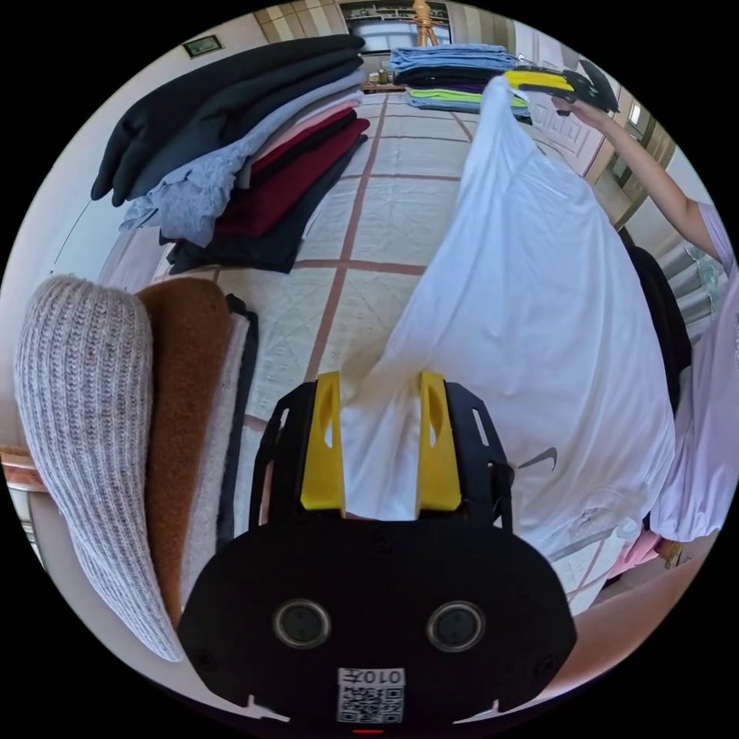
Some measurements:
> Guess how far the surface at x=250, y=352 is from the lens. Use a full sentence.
Seen from the camera, the surface at x=250, y=352 lies at a depth of 224 millimeters.
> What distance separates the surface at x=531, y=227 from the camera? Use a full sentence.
The z-distance from the camera to the surface at x=531, y=227 is 208 millimeters.
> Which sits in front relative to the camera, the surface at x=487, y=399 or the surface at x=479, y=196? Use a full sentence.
Of the surface at x=487, y=399 and the surface at x=479, y=196, the one in front from the camera's view is the surface at x=487, y=399.
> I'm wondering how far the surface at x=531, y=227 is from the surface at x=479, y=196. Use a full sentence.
The distance of the surface at x=479, y=196 from the surface at x=531, y=227 is about 89 millimeters.
